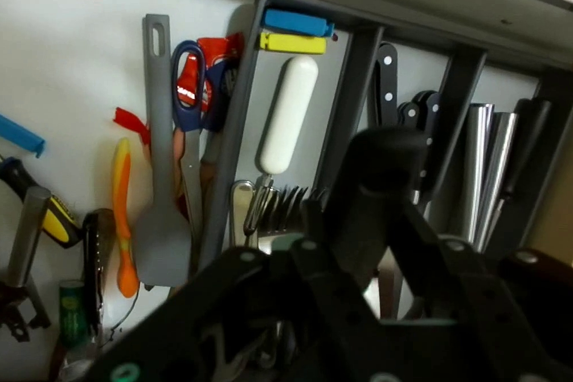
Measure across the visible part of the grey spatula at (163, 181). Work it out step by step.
Real size ≈ 25.6 cm
Edges: (160, 285), (168, 16)
Apparent size = √((168 − 160)² + (285 − 16)²) = 269 px
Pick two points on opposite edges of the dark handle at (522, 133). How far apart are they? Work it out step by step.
Real size ≈ 8.9 cm
Edges: (504, 179), (537, 98)
Apparent size = √((537 − 504)² + (179 − 98)²) = 87 px
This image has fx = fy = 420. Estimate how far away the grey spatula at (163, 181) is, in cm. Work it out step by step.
Depth = focal length × real size / apparent size = 420 × 25.6 / 269 = 40.0 cm
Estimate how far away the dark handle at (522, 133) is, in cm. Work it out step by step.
Depth = focal length × real size / apparent size = 420 × 8.9 / 87 = 43.0 cm
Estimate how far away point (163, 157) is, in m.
0.390
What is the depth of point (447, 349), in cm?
8.8
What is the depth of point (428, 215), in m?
0.466
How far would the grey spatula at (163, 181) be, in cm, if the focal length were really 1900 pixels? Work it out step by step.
Depth = focal length × real size / apparent size = 1900 × 25.6 / 269 = 180.8 cm
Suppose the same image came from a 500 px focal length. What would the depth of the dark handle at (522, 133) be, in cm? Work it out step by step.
Depth = focal length × real size / apparent size = 500 × 8.9 / 87 = 51.1 cm
